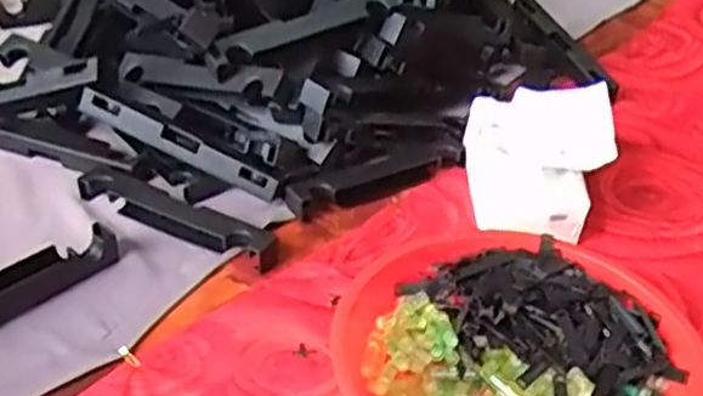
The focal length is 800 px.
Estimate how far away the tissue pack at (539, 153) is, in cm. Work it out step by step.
Opposite edges: (575, 87), (574, 244)
True size ≈ 14.9 cm
Apparent size = √((575 - 574)² + (244 - 87)²) = 157 px
Distance from the camera = focal length · true size / apparent size = 800 · 14.9 / 157 = 75.9 cm
